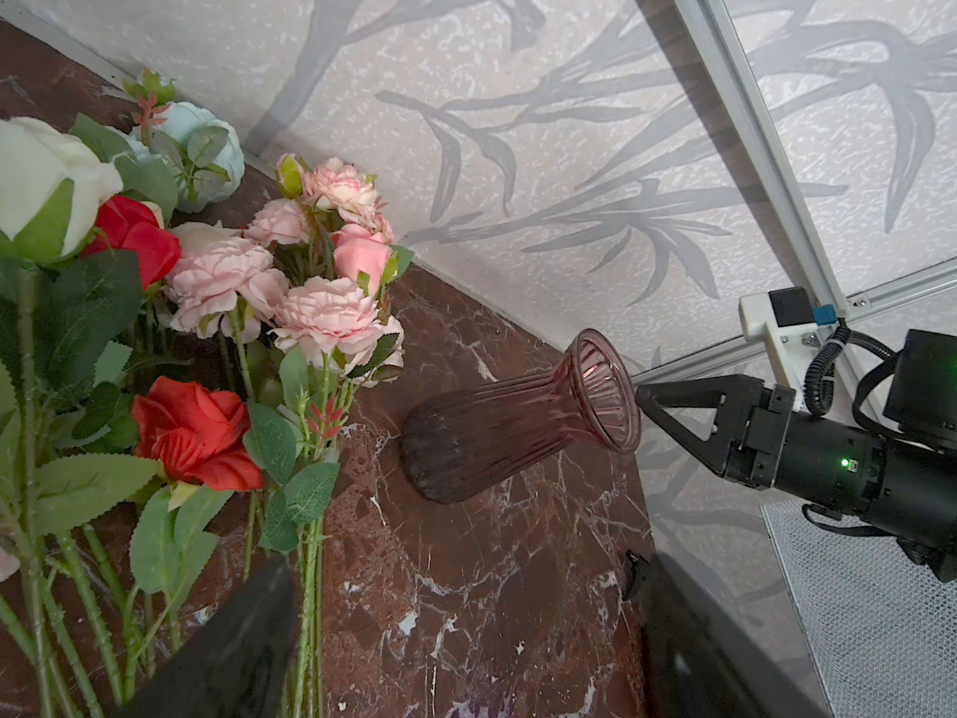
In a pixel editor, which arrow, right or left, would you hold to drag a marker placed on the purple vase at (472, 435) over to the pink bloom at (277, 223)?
left

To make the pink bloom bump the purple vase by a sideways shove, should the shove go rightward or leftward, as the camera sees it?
rightward

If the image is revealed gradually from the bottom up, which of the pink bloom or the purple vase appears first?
the purple vase

